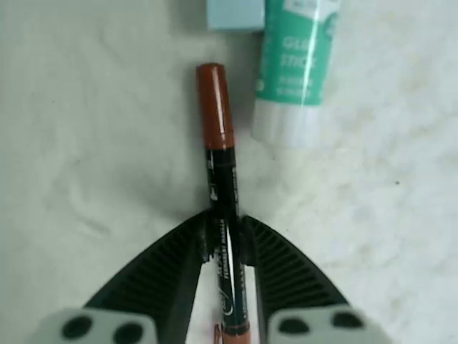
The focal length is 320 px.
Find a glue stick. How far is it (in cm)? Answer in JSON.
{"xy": [294, 64], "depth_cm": 10.0}
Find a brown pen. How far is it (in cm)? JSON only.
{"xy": [217, 137], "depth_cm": 12.0}
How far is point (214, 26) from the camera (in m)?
0.10
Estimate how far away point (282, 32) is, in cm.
9.8
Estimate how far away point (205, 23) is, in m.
0.11
